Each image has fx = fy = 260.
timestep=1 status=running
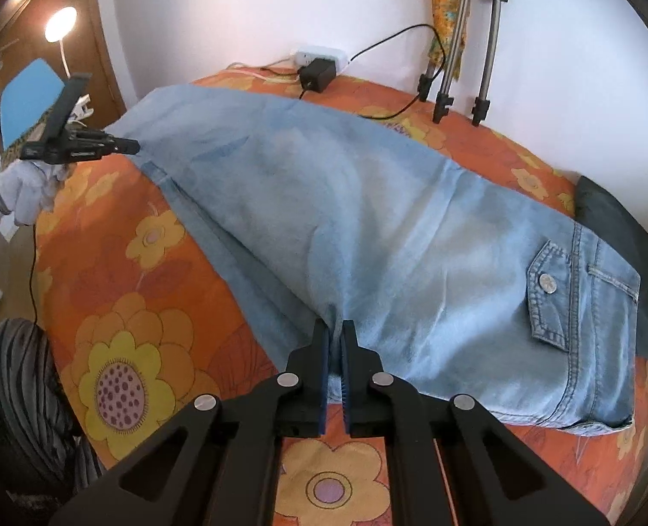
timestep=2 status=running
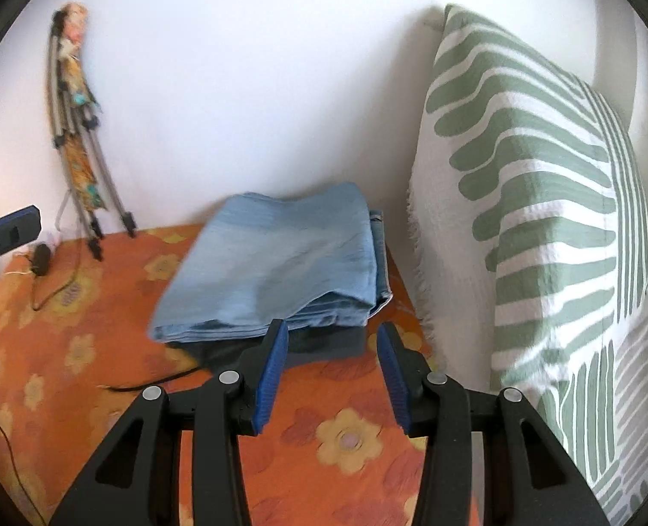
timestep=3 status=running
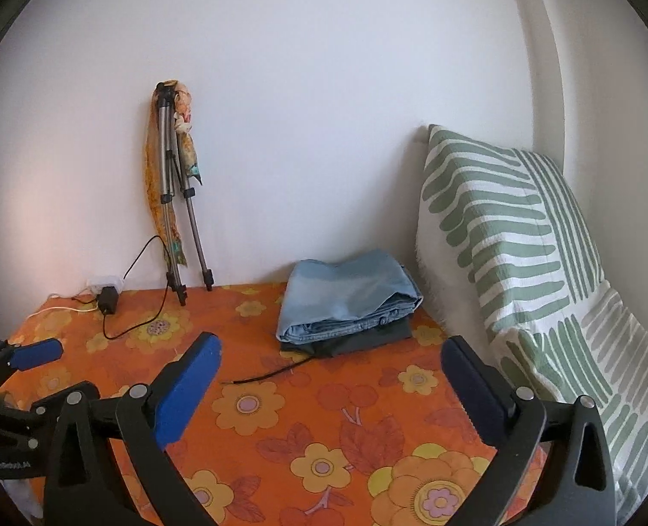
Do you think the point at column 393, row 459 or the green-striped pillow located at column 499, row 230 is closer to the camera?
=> The point at column 393, row 459 sits closer.
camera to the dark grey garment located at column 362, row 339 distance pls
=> Roughly 0.431 m.
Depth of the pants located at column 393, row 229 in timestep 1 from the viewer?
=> It's roughly 0.194 m from the lens.
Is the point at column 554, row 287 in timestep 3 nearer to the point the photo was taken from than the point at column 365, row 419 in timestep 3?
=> Nope
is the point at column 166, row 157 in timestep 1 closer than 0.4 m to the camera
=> Yep
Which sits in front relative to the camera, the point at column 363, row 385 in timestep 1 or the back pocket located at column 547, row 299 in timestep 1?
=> The point at column 363, row 385 in timestep 1 is the nearer one.
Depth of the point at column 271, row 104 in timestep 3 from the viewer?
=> 0.505 m or so.
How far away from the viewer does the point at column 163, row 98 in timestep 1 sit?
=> Close to 0.433 m.
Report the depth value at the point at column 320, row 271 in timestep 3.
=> About 0.608 m.
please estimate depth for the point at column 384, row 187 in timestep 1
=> 0.222 m, roughly.
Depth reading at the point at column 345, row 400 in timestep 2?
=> Depth: 0.245 m.
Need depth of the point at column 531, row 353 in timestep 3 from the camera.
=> Maybe 0.316 m.
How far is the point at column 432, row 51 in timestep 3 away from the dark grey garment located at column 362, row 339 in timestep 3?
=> Just about 0.740 m.
